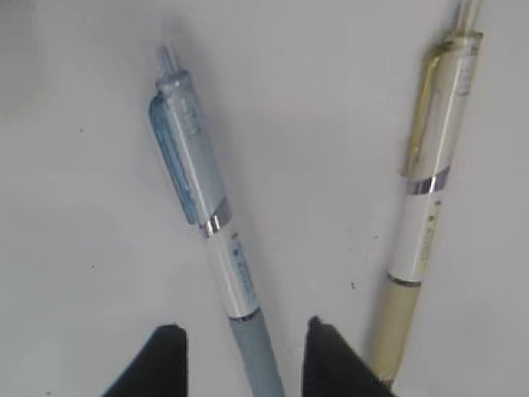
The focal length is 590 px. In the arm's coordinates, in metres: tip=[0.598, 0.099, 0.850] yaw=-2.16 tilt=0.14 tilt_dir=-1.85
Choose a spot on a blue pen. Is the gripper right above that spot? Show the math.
Blue pen: pixel (213, 233)
Where the gripper would land: (212, 228)
Gap right in the image: about 0.000 m
Gap up in the image: about -0.001 m
Image right, in the arm's axes = (cos(yaw), sin(yaw)) = (cos(-2.16), sin(-2.16)) = (-0.556, -0.831)
Image up, in the arm's axes = (-sin(yaw), cos(yaw)) = (0.831, -0.556)
Move = gap right * image right + gap up * image up = 0.000 * (-0.556, -0.831) + (-0.001) * (0.831, -0.556) = (-0.001, 0.001) m
Target = tip + move = (0.598, 0.099) + (-0.001, 0.001) = (0.597, 0.100) m
Distance to move = sqrt((-0.001)^2 + 0.001^2) = 0.001 m
Lined up (within 0.02 m)? 0.001 < 0.02, so yes
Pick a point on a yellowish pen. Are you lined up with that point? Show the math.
Yellowish pen: pixel (428, 200)
Where the gripper would land: (212, 228)
Gap right in the image: about 0.072 m
Gap up in the image: about 0.010 m
Image right, in the arm's axes = (cos(yaw), sin(yaw)) = (cos(-2.16), sin(-2.16)) = (-0.556, -0.831)
Image up, in the arm's axes = (-sin(yaw), cos(yaw)) = (0.831, -0.556)
Move = gap right * image right + gap up * image up = 0.072 * (-0.556, -0.831) + 0.010 * (0.831, -0.556) = (-0.032, -0.065) m
Target = tip + move = (0.598, 0.099) + (-0.032, -0.065) = (0.566, 0.034) m
Distance to move = sqrt((-0.032)^2 + (-0.065)^2) = 0.072 m
Lined up (within 0.02 m)? 0.072 >= 0.02, so no
